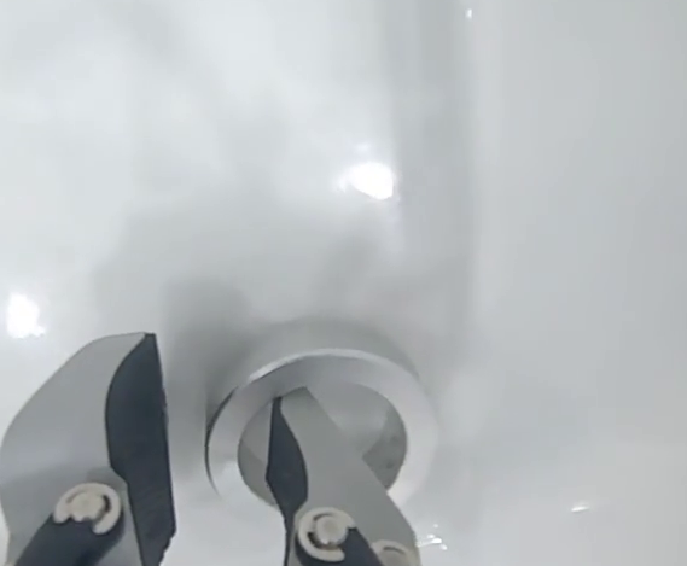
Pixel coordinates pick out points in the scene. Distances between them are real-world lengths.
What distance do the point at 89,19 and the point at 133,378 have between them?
0.061 metres

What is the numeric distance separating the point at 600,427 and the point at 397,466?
0.163 feet

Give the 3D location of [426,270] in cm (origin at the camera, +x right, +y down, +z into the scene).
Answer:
(1.6, -0.2, 12.4)

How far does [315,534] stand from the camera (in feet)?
0.280

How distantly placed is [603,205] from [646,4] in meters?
0.034

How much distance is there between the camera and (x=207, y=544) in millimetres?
136

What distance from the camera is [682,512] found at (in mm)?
167

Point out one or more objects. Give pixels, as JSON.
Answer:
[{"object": "flat-lying metal ring", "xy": [347, 366]}]

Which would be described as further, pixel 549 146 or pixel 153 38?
pixel 549 146

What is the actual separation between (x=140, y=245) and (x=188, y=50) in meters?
0.034

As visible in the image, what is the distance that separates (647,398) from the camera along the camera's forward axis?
0.489ft

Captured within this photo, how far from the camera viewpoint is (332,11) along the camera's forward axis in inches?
4.08

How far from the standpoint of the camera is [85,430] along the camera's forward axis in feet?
0.297

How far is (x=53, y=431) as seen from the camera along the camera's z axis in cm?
9.0

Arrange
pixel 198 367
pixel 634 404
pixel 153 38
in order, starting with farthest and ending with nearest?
pixel 634 404, pixel 198 367, pixel 153 38

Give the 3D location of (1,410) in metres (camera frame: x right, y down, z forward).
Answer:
(-0.073, 0.026, 0.110)

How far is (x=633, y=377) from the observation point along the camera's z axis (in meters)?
0.146

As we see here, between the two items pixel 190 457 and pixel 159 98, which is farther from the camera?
pixel 190 457
